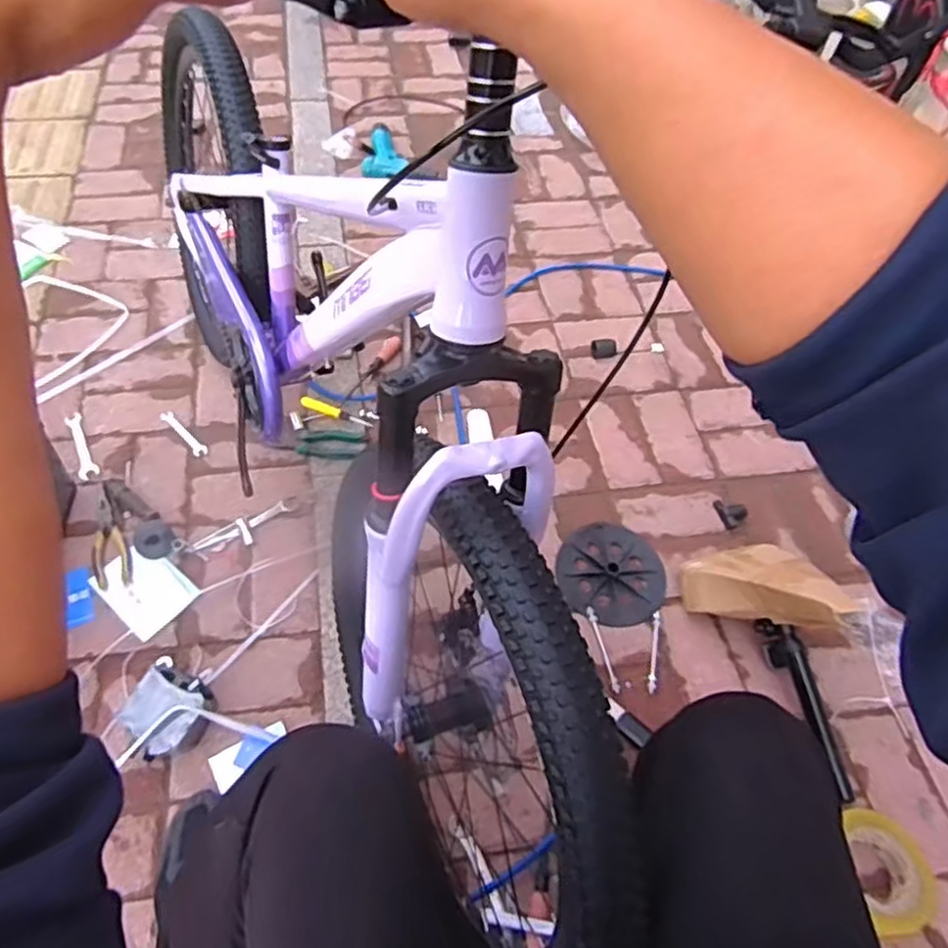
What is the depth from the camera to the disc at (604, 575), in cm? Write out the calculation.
Opposite edges: (555, 575), (666, 575)
Real size across the view ≈ 17.1 cm
Size in the image = 666 − 555 = 111 px
Focal length ≈ 730 px
Distance from the camera = focal length × real size ÷ size in the image = 730 × 17.1 ÷ 111 = 112.5 cm
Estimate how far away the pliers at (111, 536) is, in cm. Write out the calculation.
Opposite edges: (108, 490), (108, 599)
Real size across the view ≈ 16.8 cm
Size in the image = 599 − 490 = 109 px
Distance from the camera = focal length × real size ÷ size in the image = 730 × 16.8 ÷ 109 = 112.5 cm
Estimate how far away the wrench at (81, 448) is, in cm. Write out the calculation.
Opposite edges: (75, 412), (91, 483)
Real size across the view ≈ 12.3 cm
Size in the image = √((91 − 75)² + (483 − 412)²) = 73 px
Distance from the camera = focal length × real size ÷ size in the image = 730 × 12.3 ÷ 73 = 123.0 cm
